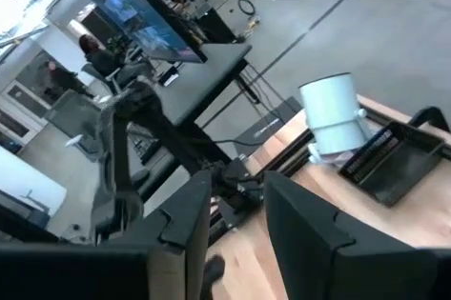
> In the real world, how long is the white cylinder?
148 mm
